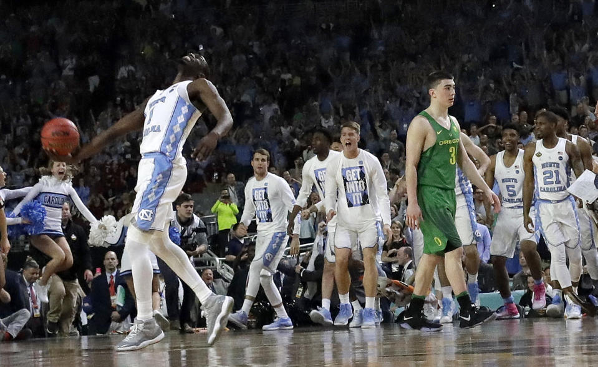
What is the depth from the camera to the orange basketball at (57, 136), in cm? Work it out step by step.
Opposite edges: (40, 136), (80, 136)
True span parallel to the image plane ≈ 30.5 cm
Span in the image = 80 - 40 = 40 px
Focal length ≈ 920 px
Distance from the camera = focal length · true span / span in the image = 920 · 30.5 / 40 = 701.5 cm
